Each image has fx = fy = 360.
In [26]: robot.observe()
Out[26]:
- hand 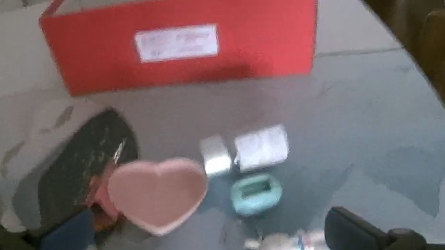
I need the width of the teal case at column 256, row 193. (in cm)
3.8 centimetres
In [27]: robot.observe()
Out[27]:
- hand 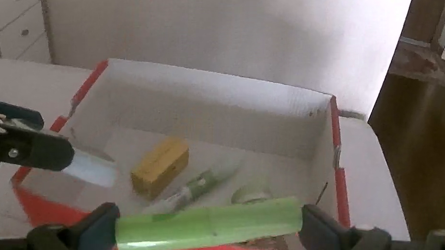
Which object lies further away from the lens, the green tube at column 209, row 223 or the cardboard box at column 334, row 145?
The cardboard box
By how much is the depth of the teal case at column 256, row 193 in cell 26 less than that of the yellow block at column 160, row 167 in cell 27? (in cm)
12.6 centimetres
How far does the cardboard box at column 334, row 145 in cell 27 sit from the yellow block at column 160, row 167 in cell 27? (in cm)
18.1 centimetres
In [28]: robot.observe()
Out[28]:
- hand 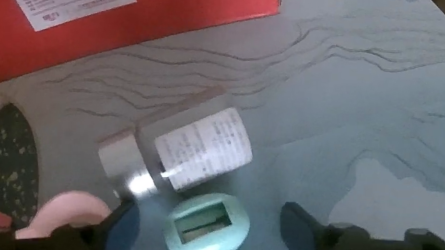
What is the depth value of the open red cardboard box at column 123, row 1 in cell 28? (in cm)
21.9 centimetres
